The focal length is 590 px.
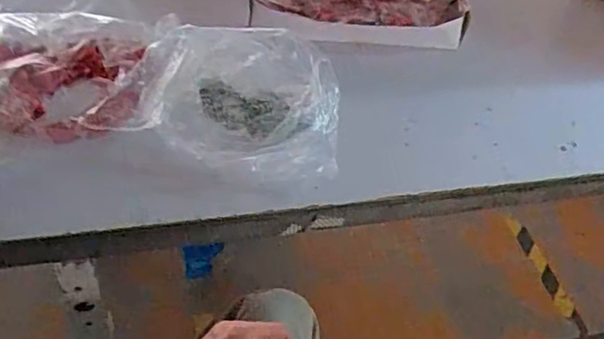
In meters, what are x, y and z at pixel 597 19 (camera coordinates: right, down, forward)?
(0.632, -0.321, 1.263)

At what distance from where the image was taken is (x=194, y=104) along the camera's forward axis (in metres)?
0.812

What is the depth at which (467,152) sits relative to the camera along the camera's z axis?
2.727ft

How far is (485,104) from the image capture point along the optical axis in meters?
0.864

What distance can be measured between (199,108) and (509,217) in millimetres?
1245

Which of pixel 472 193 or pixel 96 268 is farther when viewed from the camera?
pixel 472 193

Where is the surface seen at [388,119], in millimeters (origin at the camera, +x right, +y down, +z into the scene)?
(122, -71, 835)

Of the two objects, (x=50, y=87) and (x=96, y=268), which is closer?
(x=96, y=268)

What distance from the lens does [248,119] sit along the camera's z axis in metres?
0.797

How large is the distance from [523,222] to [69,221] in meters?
1.463

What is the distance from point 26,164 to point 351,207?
0.388 m

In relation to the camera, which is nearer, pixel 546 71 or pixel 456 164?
pixel 456 164

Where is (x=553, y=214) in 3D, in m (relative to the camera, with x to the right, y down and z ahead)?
(0.742, 0.133, 1.740)

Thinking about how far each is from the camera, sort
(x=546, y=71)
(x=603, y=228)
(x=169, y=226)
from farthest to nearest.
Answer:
(x=603, y=228)
(x=546, y=71)
(x=169, y=226)

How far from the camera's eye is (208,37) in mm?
851

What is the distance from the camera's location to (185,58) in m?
0.820

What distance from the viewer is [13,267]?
654 mm

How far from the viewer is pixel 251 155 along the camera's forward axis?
0.709 metres

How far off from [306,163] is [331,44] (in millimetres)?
311

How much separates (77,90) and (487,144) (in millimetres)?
576

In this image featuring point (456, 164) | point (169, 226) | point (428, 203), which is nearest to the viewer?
point (169, 226)

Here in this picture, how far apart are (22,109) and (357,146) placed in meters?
0.430

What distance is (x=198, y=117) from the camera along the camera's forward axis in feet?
2.617
